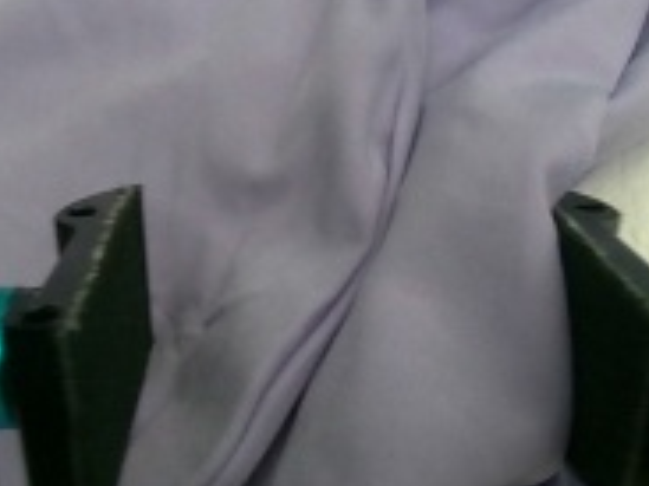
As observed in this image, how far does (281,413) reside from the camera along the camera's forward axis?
3.41 inches

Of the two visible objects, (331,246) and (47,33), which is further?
(47,33)

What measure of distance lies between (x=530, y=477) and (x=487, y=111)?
0.044 m

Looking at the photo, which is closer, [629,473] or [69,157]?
[629,473]

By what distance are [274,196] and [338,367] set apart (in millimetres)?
26

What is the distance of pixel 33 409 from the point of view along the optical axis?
0.069 meters

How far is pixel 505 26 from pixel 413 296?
0.153ft

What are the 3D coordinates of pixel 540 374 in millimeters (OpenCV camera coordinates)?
(23, 14, 85)

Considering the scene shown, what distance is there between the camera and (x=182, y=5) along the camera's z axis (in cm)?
11.3

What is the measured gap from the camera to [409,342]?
0.087 metres

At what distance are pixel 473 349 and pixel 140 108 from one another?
0.057m

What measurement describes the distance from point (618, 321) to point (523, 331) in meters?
0.012

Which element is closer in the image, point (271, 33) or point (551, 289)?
point (551, 289)

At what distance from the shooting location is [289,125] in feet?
0.338

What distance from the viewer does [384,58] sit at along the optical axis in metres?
0.100

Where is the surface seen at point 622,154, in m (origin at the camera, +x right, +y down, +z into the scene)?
(0.043, -0.013, 0.116)

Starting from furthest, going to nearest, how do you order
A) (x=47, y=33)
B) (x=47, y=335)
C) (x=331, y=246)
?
(x=47, y=33) → (x=331, y=246) → (x=47, y=335)

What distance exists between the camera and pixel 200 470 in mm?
84

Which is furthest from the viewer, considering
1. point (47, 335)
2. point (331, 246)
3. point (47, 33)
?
point (47, 33)

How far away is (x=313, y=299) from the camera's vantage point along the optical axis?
91 mm

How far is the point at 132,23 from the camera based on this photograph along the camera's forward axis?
0.373 feet

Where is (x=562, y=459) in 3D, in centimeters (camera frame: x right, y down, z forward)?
(2.6, 2.4, 8.5)
